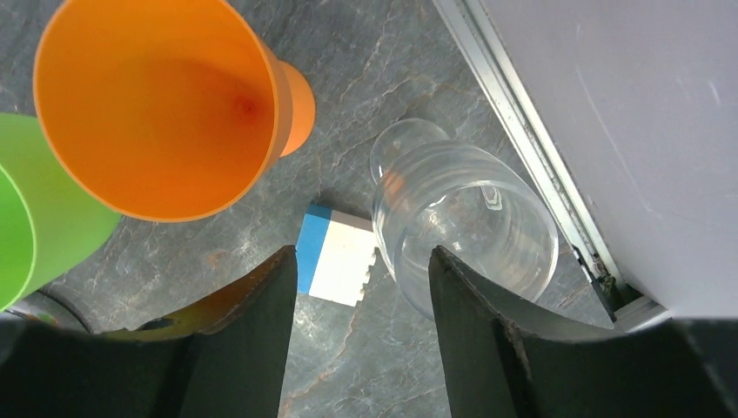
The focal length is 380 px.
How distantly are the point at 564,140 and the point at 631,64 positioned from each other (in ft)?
0.431

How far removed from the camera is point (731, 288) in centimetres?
24.2

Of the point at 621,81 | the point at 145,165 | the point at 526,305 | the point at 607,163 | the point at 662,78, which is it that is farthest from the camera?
the point at 607,163

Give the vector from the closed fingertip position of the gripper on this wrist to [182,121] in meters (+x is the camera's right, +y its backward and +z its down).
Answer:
(-0.095, -0.046, -0.063)

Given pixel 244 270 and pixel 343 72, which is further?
pixel 244 270

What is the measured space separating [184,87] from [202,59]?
1.8cm

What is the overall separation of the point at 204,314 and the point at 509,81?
306 millimetres

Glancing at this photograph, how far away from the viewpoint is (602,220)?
35.4 centimetres

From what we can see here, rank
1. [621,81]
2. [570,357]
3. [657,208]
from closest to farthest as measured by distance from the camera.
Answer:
[570,357] < [621,81] < [657,208]

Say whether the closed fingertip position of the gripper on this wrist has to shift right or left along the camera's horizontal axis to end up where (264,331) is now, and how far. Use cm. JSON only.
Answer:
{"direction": "left", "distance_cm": 2.5}

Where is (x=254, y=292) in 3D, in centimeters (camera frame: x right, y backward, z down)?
(-2.9, -9.6, 2.1)

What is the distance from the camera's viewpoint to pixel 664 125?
8.18 inches

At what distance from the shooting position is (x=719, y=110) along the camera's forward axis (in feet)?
0.560

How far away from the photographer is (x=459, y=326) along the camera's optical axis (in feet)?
0.329

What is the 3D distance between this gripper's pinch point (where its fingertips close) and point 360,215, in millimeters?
163

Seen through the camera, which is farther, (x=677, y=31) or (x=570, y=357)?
(x=677, y=31)

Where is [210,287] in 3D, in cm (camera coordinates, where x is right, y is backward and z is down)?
(-13.6, -32.4, 6.7)

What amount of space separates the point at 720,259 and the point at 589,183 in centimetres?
11.5

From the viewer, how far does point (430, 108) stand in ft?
0.960

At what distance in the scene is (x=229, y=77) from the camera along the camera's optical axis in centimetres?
21.6

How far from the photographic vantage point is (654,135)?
21.9 cm

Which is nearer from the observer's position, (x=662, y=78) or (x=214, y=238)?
(x=662, y=78)

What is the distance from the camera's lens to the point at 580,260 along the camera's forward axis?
347 mm

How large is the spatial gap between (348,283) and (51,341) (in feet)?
0.855

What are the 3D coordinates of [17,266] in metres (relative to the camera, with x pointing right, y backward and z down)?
(-0.167, -0.178, 0.027)

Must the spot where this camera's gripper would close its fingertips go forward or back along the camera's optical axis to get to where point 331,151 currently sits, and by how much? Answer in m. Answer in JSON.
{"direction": "forward", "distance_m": 0.149}

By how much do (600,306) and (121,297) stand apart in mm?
428
